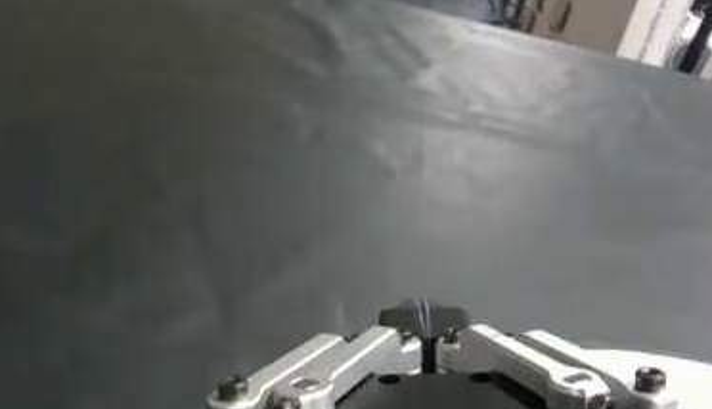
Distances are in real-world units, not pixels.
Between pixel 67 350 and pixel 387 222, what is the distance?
0.152m

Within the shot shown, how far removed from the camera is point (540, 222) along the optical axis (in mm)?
342

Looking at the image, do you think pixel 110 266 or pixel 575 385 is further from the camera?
pixel 110 266

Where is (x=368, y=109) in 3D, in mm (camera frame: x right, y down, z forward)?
(8, -61, 404)

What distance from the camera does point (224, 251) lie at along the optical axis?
11.08 inches

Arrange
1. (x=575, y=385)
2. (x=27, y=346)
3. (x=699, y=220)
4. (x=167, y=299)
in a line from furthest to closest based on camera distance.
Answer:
(x=699, y=220), (x=167, y=299), (x=27, y=346), (x=575, y=385)

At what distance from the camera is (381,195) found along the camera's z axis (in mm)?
334

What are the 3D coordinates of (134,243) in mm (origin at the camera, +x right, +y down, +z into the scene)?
(-93, 16, 275)

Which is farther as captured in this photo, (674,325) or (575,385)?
(674,325)

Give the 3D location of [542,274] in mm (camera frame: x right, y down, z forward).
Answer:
(93, 34, 309)

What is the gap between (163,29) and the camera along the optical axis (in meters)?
0.437

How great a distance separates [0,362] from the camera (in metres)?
0.221

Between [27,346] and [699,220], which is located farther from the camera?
[699,220]

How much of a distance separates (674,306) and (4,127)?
346 mm

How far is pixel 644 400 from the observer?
153mm

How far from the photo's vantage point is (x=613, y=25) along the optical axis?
1300 mm

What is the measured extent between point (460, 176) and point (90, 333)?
0.211 metres

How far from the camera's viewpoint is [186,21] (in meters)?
0.454

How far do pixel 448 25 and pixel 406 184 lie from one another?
0.256 meters

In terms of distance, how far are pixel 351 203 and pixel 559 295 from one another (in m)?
0.112

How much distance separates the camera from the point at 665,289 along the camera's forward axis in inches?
12.42

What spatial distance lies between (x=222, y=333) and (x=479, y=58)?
13.48 inches

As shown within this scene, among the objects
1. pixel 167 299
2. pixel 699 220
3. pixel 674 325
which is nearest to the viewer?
pixel 167 299
